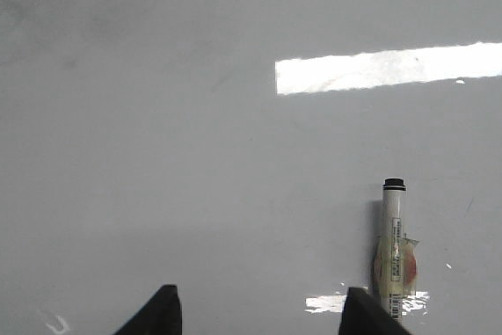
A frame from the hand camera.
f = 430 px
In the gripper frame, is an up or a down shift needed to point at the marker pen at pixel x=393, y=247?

Down.

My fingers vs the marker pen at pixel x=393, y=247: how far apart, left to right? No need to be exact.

0.10 metres to the right.

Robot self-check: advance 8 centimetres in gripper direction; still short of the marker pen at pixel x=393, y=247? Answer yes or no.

Yes.

